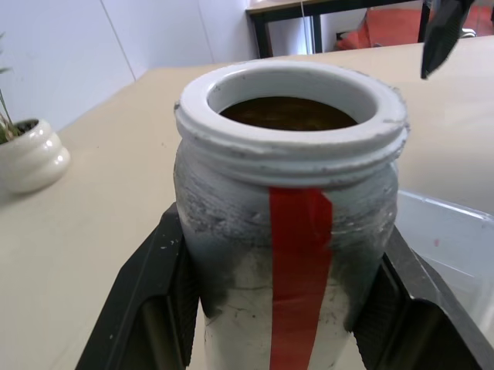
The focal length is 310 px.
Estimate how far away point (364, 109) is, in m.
0.06
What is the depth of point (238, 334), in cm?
7.0
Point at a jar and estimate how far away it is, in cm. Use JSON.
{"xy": [289, 232], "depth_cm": 5.3}
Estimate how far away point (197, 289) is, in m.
0.07
